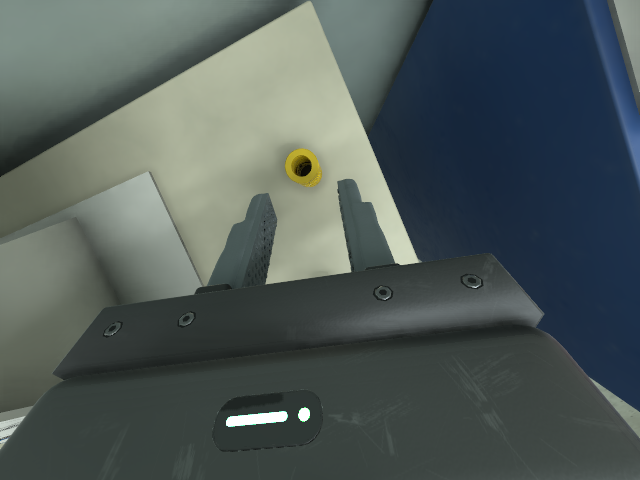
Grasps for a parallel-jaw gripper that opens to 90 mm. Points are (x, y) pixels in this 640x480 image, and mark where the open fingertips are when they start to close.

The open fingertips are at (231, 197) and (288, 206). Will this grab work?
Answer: No

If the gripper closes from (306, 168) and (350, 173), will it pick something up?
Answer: No

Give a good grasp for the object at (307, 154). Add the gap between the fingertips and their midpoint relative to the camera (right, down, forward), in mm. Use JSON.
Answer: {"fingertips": [[287, 191], [327, 150]], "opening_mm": 45, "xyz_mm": [-10, -54, 195]}

